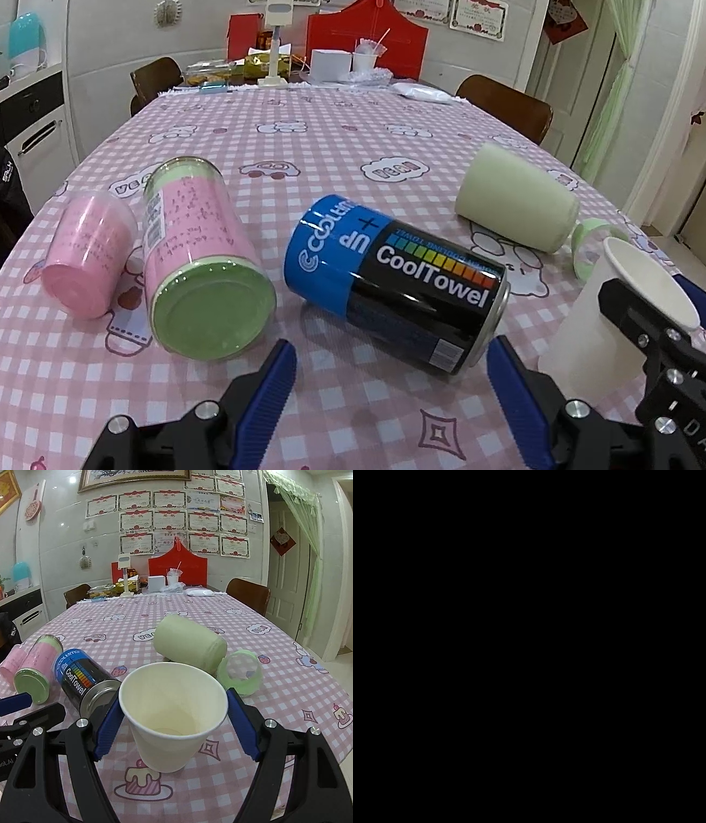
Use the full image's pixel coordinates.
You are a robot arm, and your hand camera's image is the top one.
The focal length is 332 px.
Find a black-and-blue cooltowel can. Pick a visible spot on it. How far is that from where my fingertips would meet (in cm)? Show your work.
Where the fingertips would meet: pixel (389, 344), depth: about 13.1 cm
Black-and-blue cooltowel can: pixel (396, 282), depth: about 15.4 cm
Forward = object depth - fingertip depth = 15.4 - 13.1 = 2.3 cm
Right of the fingertips: about 0.3 cm
Down from the fingertips: about -2.3 cm
Straight-line distance = sqrt(forward^2 + right^2 + down^2) = sqrt(2.3^2 + 0.3^2 + (-2.3)^2) = 3.3 cm
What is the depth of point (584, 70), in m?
1.703
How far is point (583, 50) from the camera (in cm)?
163.9
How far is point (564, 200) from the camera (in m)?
0.258
